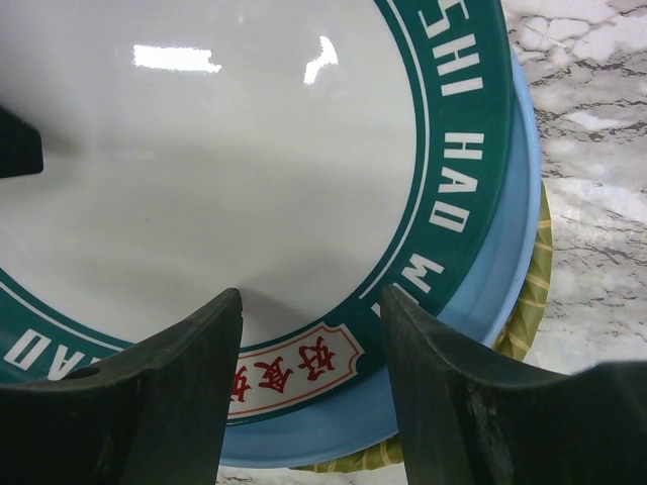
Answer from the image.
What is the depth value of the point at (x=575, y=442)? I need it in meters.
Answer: 0.039
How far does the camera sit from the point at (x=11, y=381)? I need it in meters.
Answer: 0.139
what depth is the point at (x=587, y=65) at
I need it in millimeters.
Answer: 150
